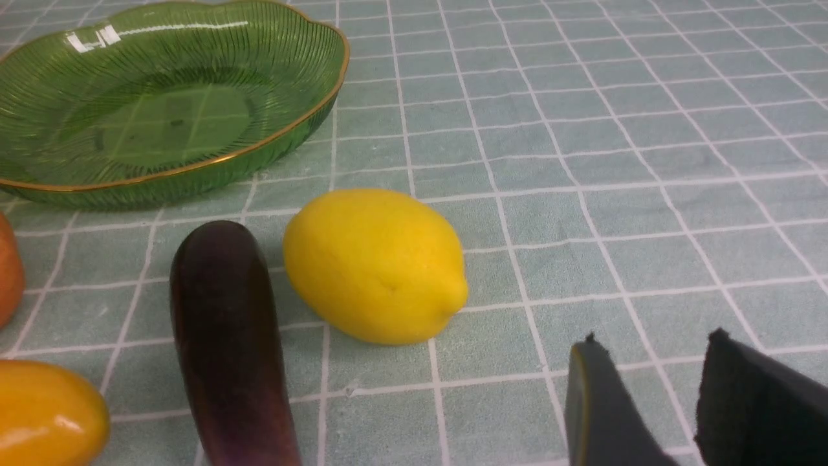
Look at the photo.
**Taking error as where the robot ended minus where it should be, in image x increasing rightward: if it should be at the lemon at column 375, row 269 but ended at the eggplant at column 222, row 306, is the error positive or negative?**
negative

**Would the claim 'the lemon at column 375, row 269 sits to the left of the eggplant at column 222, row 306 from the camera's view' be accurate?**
no

